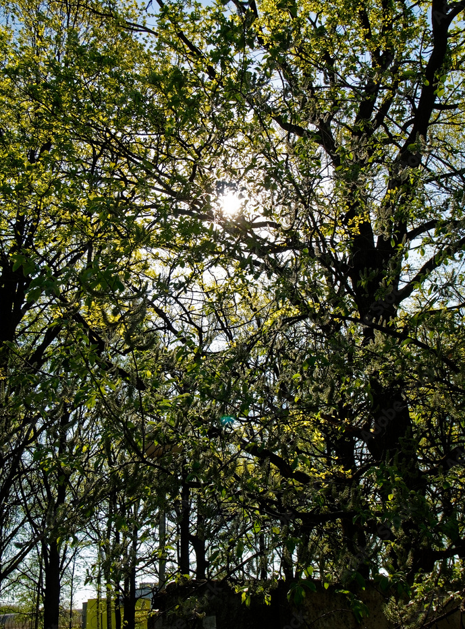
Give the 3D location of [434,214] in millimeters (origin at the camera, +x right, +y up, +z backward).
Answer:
(1897, 942, -4467)

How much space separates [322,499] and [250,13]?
168 inches

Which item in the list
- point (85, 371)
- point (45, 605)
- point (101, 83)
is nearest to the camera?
point (85, 371)

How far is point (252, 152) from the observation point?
4828 millimetres

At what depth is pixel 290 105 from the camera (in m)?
4.44

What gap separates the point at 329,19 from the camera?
6.68 metres

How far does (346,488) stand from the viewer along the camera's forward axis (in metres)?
3.60

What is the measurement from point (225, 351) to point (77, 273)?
1.30m

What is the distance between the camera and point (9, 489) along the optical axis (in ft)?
29.7

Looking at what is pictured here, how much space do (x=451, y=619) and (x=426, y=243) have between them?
431 centimetres

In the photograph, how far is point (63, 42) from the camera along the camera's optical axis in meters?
7.85

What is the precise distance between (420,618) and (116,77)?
6265mm

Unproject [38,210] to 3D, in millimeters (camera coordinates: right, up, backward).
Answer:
(-2334, 1260, -5714)

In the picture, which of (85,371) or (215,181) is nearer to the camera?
(85,371)

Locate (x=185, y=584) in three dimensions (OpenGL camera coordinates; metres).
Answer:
(-0.51, -2.94, -5.17)

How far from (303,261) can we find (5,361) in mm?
2952

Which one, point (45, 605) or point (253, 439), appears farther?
point (45, 605)

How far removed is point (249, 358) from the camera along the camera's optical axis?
402 cm

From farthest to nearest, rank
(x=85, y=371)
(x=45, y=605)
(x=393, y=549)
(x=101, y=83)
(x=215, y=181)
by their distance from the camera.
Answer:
(x=45, y=605)
(x=101, y=83)
(x=215, y=181)
(x=393, y=549)
(x=85, y=371)

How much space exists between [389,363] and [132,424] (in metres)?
2.02

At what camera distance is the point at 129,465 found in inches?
139

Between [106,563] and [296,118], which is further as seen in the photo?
[296,118]

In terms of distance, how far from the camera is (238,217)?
13.6 feet
